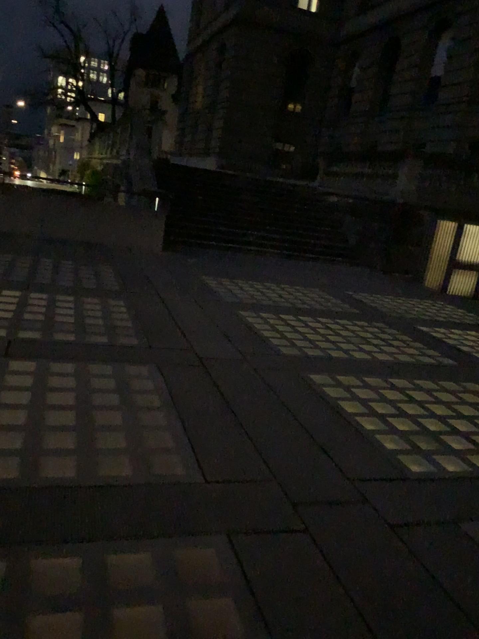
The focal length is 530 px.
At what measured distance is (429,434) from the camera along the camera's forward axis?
145 inches

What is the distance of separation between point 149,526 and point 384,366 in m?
3.26

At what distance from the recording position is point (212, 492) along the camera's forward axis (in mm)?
2576

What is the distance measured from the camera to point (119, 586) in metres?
1.90

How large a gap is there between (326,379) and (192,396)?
4.28 feet

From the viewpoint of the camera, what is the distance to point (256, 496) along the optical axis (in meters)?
2.60

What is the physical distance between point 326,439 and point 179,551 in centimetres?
147

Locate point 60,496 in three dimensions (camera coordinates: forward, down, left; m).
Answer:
(2.34, 0.82, 0.79)

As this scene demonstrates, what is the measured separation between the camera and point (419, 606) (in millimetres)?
2070

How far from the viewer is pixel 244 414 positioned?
3.51 m

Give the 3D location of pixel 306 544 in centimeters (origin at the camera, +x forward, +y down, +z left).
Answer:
(231, 101, -30)

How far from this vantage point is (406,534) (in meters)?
2.51

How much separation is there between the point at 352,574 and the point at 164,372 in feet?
7.10

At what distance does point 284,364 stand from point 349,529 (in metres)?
2.20

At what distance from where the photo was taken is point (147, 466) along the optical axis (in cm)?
271

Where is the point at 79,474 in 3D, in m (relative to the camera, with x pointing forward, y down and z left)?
(2.57, 0.79, 0.77)

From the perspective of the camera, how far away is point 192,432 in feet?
10.3
